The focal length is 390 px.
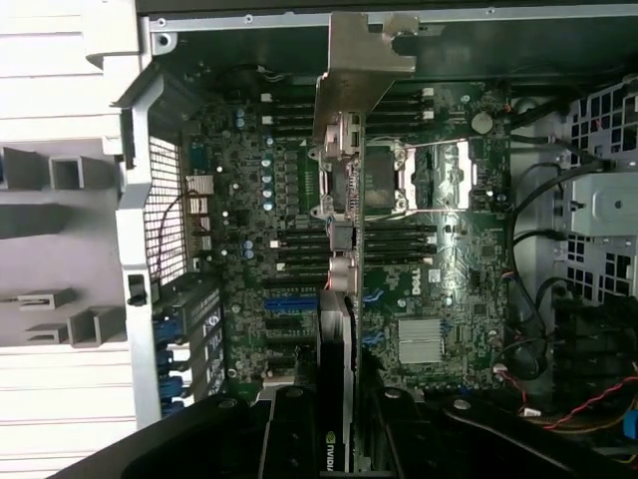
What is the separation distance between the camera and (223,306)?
15.50 inches

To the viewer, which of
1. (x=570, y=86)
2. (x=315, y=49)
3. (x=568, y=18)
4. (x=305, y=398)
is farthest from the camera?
(x=570, y=86)

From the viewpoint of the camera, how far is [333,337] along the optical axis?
132 mm

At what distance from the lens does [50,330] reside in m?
0.388

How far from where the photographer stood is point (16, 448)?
0.430m

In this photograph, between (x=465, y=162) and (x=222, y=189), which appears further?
(x=222, y=189)

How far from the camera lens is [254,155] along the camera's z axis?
14.80 inches

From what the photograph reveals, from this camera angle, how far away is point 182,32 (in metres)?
0.223

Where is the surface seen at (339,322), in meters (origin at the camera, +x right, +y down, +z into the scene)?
(0.007, 0.027, 0.133)

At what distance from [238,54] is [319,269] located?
0.202m

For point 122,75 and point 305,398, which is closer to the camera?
point 305,398

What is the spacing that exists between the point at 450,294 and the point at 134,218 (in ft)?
0.966

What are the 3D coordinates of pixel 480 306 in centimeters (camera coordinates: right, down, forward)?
(16.2, 6.3, 39.0)

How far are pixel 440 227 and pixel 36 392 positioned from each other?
465 millimetres

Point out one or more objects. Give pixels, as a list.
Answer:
- gpu [341, 235]

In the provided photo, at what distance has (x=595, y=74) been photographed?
14.03 inches

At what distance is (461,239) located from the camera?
38.4 centimetres

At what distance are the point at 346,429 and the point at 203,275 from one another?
0.867 feet
